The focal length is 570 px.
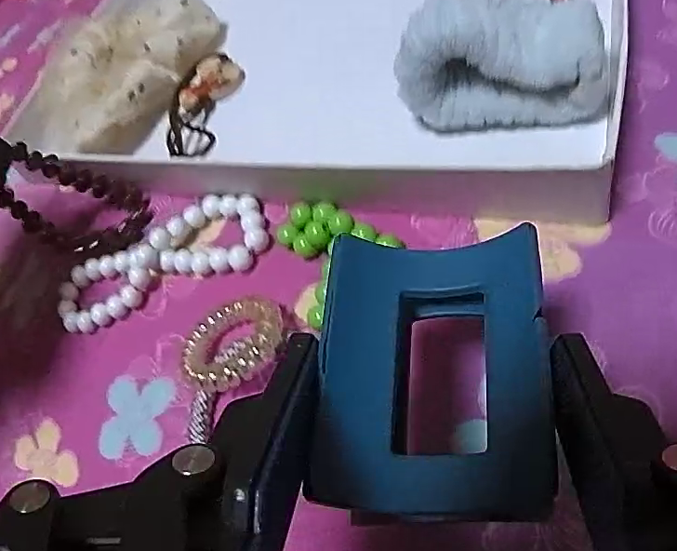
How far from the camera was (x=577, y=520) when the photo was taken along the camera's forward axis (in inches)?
5.37

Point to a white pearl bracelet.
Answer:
(168,264)

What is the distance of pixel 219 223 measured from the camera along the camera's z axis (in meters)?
0.24

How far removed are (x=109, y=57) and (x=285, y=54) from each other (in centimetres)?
11.2

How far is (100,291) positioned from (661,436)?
0.23 metres

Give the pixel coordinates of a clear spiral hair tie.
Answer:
(233, 348)

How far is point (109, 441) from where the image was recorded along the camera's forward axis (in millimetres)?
207

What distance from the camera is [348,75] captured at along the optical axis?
0.26m

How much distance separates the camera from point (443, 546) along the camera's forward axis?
0.15 m

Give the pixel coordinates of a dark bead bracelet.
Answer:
(67, 199)

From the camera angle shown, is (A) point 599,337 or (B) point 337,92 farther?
(B) point 337,92

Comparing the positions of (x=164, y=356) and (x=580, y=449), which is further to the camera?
(x=164, y=356)

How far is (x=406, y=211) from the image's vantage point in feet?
0.68

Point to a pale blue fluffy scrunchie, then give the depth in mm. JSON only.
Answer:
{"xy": [500, 63], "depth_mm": 185}

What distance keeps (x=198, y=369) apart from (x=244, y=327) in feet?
0.07

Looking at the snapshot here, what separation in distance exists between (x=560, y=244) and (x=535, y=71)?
61 millimetres

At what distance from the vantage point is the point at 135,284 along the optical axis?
0.23m

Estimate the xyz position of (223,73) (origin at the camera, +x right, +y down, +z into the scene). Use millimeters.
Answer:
(-63, -104, 284)

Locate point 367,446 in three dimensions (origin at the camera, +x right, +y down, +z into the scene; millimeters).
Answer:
(5, 32, 103)

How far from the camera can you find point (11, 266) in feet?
0.95

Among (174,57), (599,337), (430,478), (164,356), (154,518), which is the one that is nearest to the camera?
(154,518)
